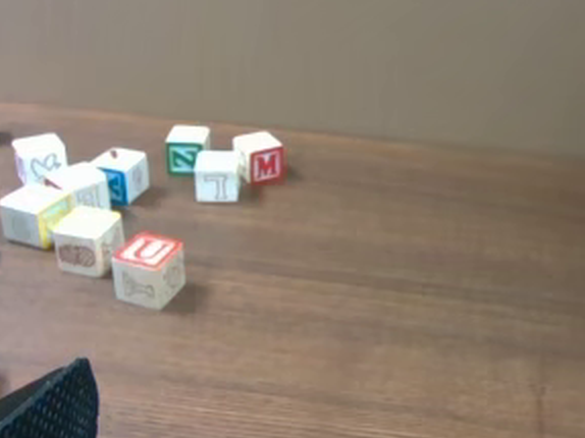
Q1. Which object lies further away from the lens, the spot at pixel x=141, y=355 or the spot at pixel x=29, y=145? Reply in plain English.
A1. I'd go with the spot at pixel x=29, y=145.

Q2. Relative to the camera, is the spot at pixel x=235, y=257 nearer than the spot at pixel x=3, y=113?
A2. Yes.

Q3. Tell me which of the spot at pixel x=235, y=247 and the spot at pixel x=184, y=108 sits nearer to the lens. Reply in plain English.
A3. The spot at pixel x=235, y=247, by the look of it.

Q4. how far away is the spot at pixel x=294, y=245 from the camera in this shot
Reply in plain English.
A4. Looks like 47.2cm.

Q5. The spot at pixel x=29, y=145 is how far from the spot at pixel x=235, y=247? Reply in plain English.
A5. Estimated: 18.7cm.

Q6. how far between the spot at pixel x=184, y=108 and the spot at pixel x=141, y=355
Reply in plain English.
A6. Somewhere around 33.4cm.

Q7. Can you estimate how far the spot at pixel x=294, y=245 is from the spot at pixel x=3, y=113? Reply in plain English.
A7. It's about 35.6cm.

